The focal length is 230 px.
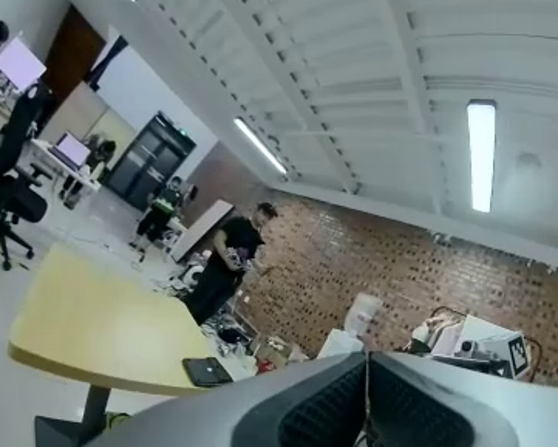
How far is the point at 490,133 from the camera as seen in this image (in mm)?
1051

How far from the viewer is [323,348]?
2.384m

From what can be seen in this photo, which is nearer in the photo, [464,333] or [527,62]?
[527,62]

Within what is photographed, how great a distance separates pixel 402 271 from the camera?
2537mm

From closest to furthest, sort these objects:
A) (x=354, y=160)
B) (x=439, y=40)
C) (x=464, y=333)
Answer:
(x=439, y=40) < (x=464, y=333) < (x=354, y=160)

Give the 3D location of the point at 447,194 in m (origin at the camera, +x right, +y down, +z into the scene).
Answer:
(2.107, -0.418, 2.445)

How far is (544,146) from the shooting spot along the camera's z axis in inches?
41.05

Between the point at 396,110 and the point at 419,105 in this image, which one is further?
the point at 396,110

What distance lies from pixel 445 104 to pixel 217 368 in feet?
7.712

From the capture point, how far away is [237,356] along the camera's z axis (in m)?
2.590

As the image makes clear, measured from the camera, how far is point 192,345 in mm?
795

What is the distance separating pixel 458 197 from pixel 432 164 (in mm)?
778

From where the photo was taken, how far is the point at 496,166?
158.1cm

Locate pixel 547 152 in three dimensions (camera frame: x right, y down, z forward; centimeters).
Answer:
(212.0, -67.1, 104.5)

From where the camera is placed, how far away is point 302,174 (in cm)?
495.1

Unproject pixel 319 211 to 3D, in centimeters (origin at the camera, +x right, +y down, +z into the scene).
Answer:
(68.3, -21.9, 406.3)

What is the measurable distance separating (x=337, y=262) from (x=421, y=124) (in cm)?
216.7

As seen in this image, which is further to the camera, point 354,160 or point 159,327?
point 354,160

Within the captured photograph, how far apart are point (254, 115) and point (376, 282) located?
3.353 meters

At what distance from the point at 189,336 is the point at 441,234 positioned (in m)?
2.839

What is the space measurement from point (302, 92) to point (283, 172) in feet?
5.368

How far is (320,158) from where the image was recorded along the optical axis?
12.641 ft

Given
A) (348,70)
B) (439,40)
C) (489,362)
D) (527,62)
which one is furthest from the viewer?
(348,70)
